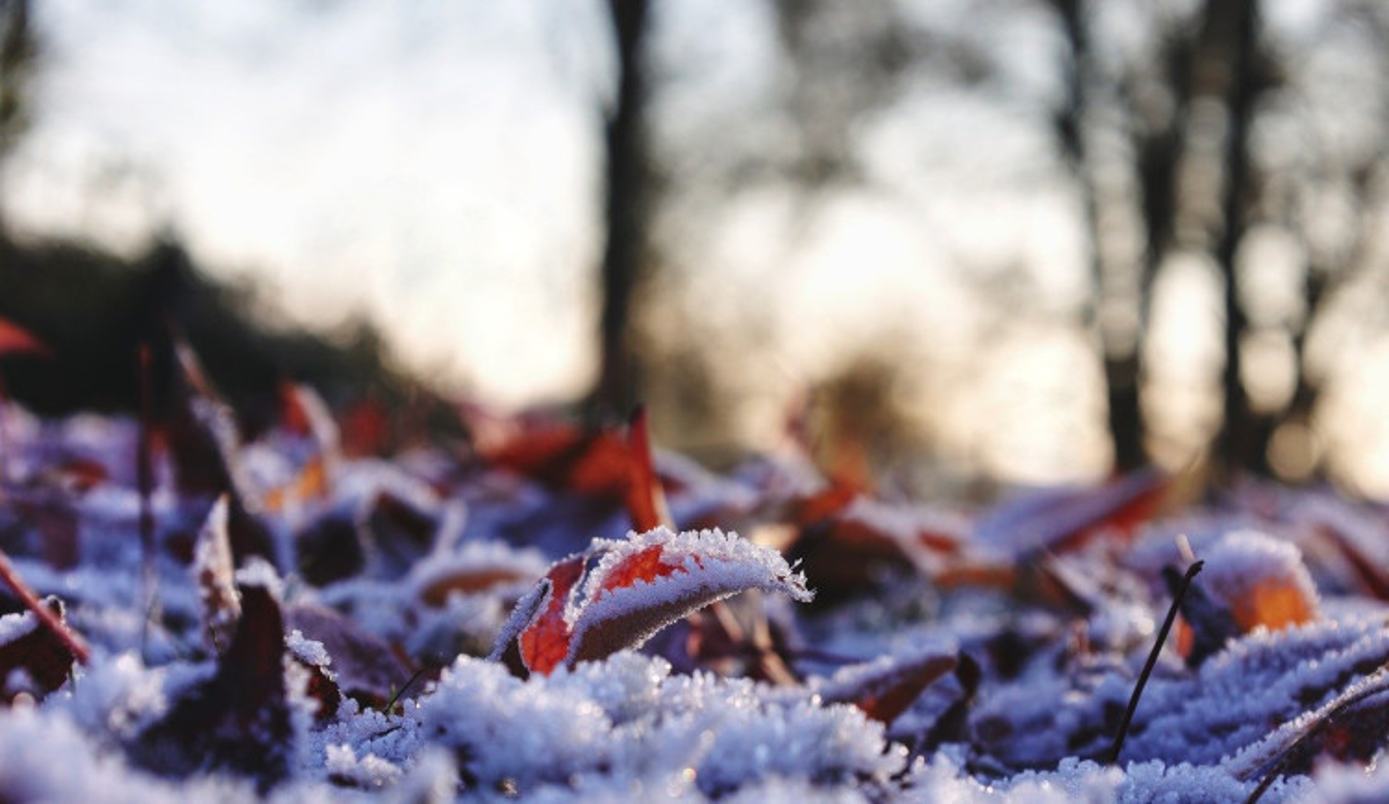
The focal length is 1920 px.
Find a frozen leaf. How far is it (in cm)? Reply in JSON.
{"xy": [634, 595], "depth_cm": 28.4}
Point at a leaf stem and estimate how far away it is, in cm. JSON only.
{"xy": [1152, 660], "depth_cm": 28.5}
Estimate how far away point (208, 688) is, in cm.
25.2
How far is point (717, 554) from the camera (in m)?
0.28
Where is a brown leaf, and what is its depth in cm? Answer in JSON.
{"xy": [232, 706], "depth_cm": 25.0}
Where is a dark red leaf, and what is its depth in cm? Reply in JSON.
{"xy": [889, 684], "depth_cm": 32.3}
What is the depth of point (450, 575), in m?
0.41
